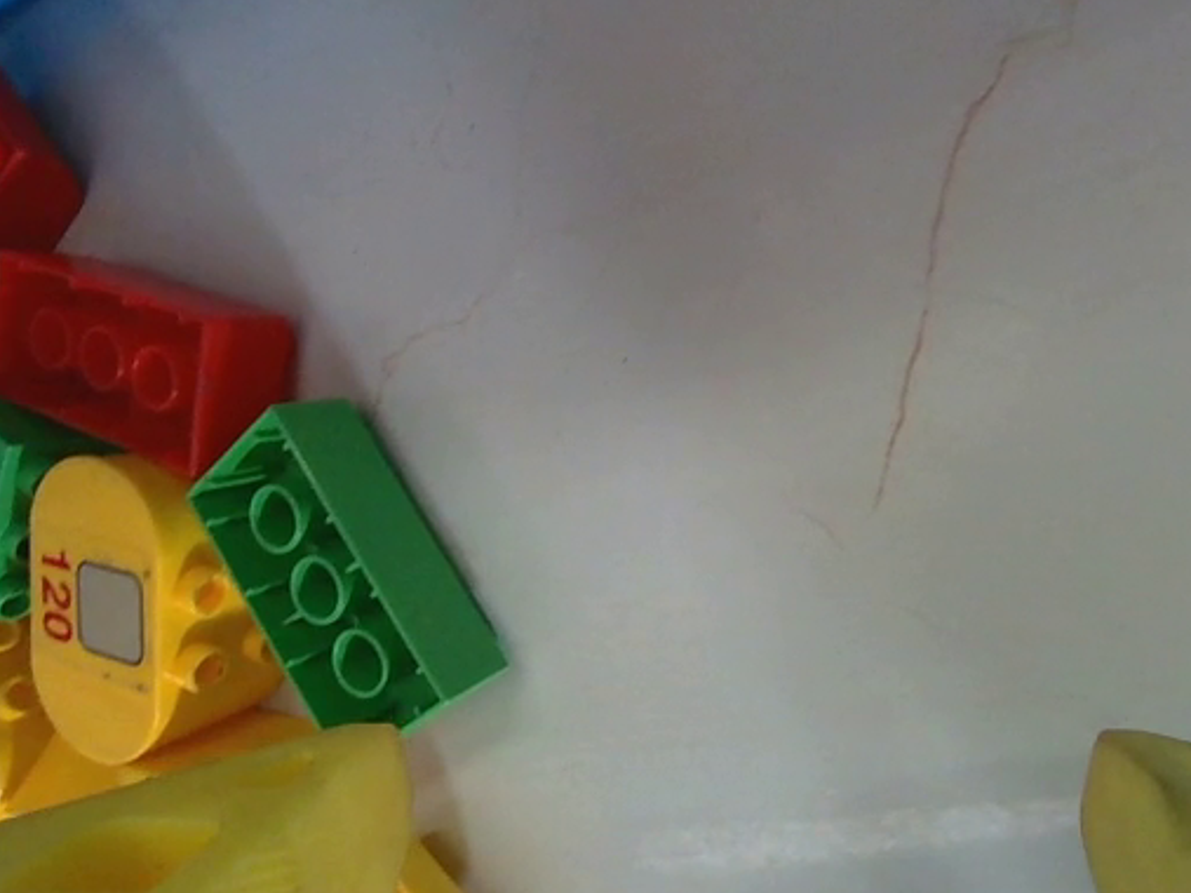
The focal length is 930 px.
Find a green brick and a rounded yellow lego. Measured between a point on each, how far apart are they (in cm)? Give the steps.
Green brick: at (372, 619), depth ≈ 17.2 cm
Rounded yellow lego: at (146, 642), depth ≈ 17.6 cm
Offset in the image plane ≈ 4.6 cm
Depth offset = 17.6 − 17.2 = 0.4 cm
Straight-line distance = √(offset in the image plane² + depth offset²) = √(4.6² + 0.4²) = 4.6 cm
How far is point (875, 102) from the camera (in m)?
0.144
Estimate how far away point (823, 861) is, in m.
0.162
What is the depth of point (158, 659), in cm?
17.6
